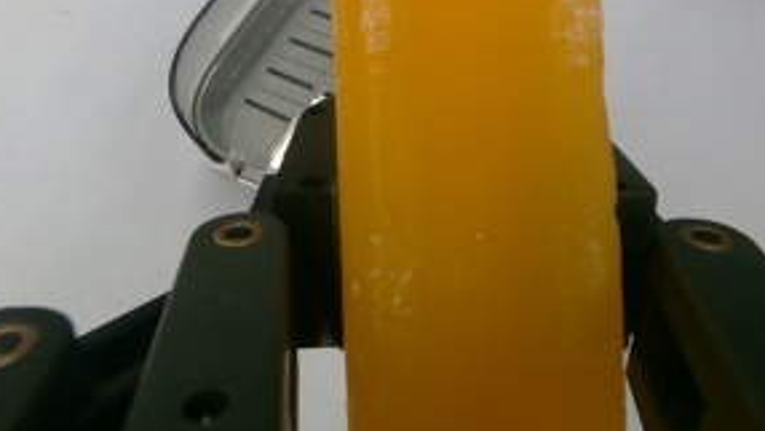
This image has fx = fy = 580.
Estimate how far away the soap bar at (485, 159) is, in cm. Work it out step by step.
Physical span ≈ 3.5 cm
Edges: (341, 165), (608, 155)
Span in pixels = √((608 - 341)² + (165 - 155)²) = 267 px
Distance = focal length · physical span / span in pixels = 580 · 3.5 / 267 = 7.6 cm
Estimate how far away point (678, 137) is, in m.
0.26
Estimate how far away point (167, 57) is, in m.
0.28
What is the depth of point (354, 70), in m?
0.08
